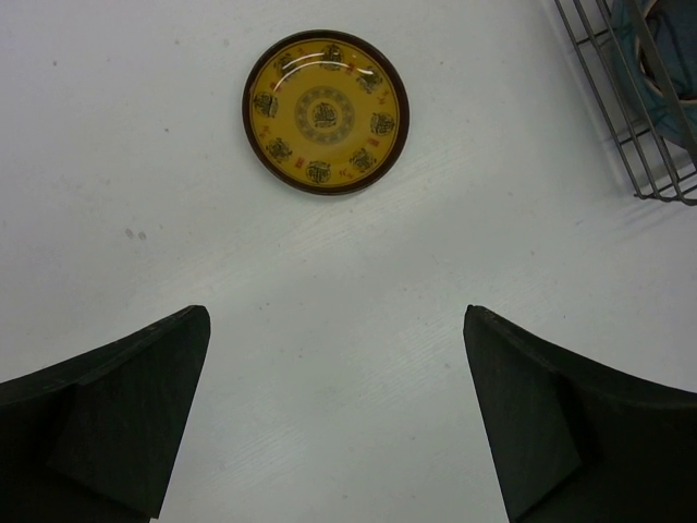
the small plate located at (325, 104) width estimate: 0.151 metres
